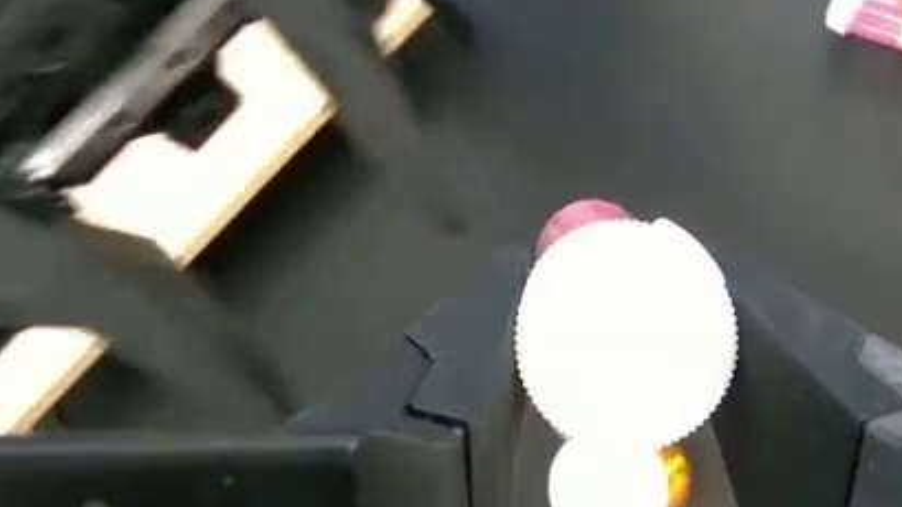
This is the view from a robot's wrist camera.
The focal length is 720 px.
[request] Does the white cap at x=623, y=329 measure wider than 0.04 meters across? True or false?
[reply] False.
